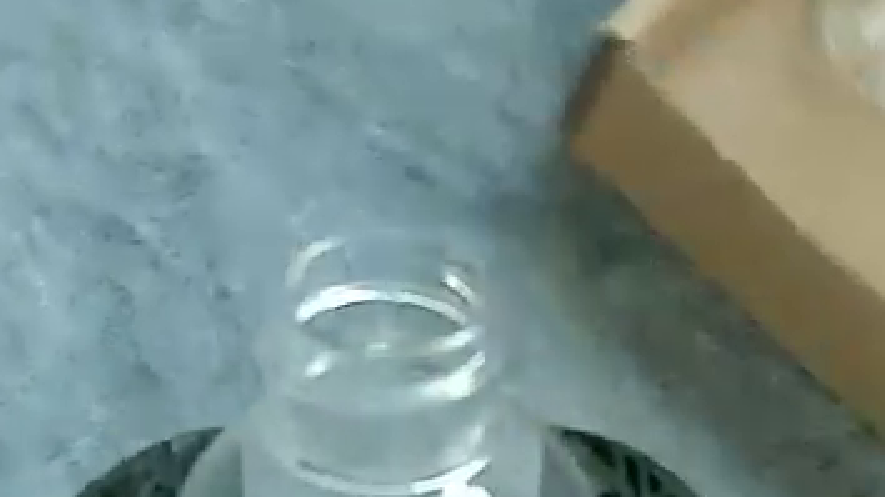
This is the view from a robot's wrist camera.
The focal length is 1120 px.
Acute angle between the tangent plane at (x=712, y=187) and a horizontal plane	89 degrees
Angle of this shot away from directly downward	22 degrees
